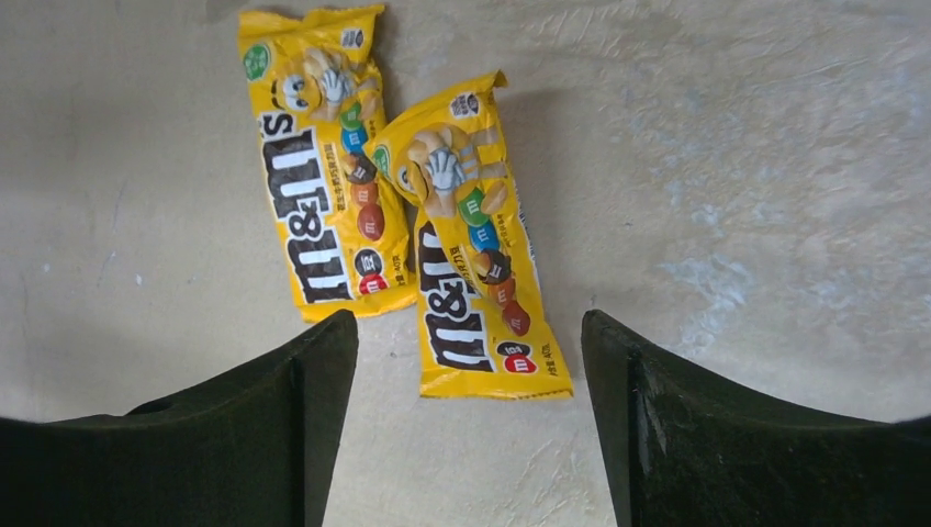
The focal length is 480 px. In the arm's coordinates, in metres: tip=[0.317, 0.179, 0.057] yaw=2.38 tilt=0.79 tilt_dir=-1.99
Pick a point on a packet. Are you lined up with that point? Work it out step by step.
Packet: pixel (490, 348)
Where the gripper would land if lowered straight down: (487, 306)
Gap right in the image ≈ -0.002 m
Gap up in the image ≈ -0.018 m
Image right, in the arm's axes = (cos(yaw), sin(yaw)) = (cos(2.38), sin(2.38)) = (-0.724, 0.690)
Image up, in the arm's axes = (-sin(yaw), cos(yaw)) = (-0.690, -0.724)
Move = gap right × image right + gap up × image up = -0.002 × (-0.724, 0.690) + (-0.018) × (-0.690, -0.724) = (0.014, 0.012) m
New position = tip + move = (0.317, 0.179) + (0.014, 0.012) = (0.331, 0.191) m
Length of the move = √(0.014² + 0.012²) = 0.018 m
Lined up (within 0.02 m)? 0.018 < 0.02, so yes
